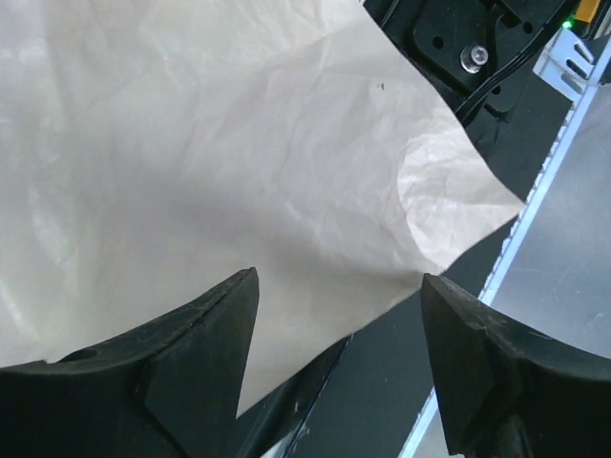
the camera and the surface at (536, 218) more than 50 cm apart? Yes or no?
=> no
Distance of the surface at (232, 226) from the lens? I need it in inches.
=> 7.4 in
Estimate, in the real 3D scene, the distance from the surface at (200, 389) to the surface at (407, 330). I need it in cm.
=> 14.1 cm
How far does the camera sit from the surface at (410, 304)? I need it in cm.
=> 21.1 cm
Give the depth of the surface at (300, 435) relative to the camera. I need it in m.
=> 0.203 m
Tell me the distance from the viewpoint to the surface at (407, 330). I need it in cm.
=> 21.1 cm
